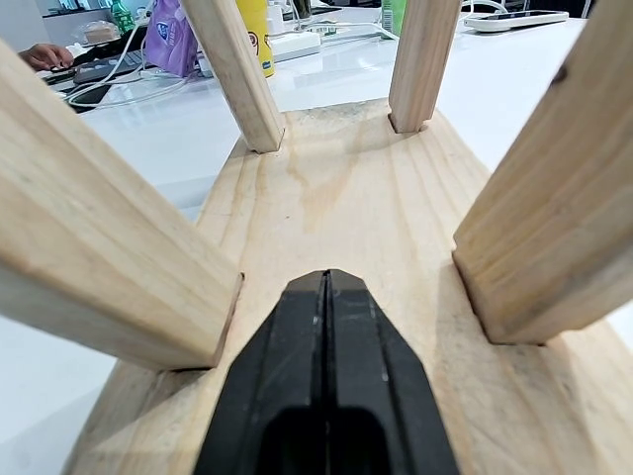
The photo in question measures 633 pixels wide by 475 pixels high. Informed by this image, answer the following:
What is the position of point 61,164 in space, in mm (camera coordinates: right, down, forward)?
(-54, -19, 62)

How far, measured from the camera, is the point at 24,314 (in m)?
0.059

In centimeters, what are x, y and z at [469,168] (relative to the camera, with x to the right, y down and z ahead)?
(7.1, -4.3, 14.5)

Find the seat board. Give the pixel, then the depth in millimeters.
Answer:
[346, 178], 151 millimeters

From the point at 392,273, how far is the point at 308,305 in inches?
1.50

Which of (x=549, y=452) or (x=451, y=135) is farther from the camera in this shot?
(x=451, y=135)

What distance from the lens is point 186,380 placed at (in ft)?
0.279

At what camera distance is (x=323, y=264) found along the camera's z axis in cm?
11.1

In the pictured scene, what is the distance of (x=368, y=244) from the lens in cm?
11.6

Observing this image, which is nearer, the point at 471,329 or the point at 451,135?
the point at 471,329

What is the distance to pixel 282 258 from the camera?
0.116m

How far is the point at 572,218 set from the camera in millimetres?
64

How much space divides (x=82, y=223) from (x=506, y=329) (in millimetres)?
103

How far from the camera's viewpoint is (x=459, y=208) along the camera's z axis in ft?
0.411

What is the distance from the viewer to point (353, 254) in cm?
11.3

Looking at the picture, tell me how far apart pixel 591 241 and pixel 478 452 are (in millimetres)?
51

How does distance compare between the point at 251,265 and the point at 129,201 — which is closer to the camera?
the point at 129,201

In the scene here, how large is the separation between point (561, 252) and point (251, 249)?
0.098 m
